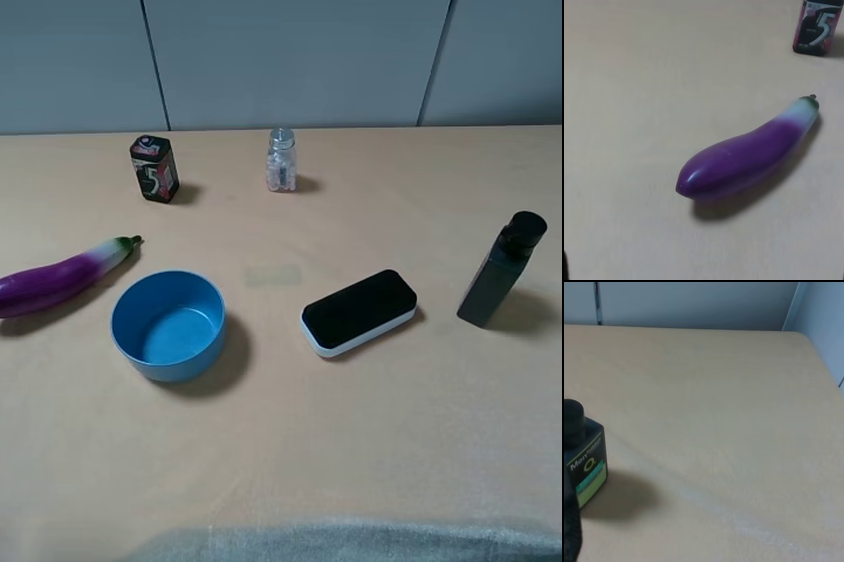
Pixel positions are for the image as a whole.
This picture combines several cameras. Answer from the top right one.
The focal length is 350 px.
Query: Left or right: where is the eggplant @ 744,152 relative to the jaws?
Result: right
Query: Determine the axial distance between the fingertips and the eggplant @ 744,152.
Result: 8.6in
